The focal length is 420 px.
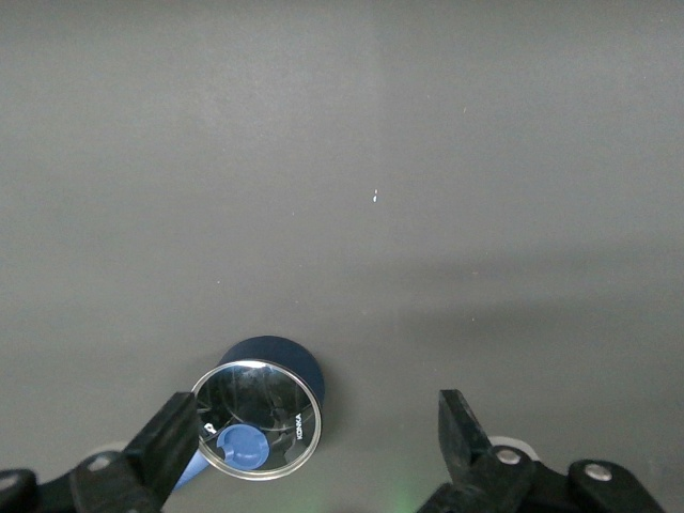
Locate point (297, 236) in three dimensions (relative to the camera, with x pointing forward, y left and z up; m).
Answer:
(0.541, 0.062, 0.032)

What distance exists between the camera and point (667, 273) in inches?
20.83

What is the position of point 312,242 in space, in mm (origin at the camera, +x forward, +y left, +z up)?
(542, 43, 25)

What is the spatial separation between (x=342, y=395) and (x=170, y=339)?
0.26 m

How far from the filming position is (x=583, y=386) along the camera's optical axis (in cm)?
57.3

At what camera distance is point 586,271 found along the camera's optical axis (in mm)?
534

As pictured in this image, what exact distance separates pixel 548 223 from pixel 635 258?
12.3 centimetres

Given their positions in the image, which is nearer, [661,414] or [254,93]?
[254,93]

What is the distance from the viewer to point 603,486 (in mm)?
92

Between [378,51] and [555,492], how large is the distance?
1.600ft

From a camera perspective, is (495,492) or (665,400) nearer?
(495,492)

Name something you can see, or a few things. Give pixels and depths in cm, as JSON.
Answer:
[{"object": "dark saucepan", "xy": [261, 412], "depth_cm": 50.2}]

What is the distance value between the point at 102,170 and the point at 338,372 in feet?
1.36

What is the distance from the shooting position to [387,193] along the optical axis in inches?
20.56

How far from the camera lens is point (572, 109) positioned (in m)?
0.49

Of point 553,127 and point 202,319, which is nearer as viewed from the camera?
point 553,127

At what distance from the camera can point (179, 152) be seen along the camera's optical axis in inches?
20.55

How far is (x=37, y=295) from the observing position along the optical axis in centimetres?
57.9
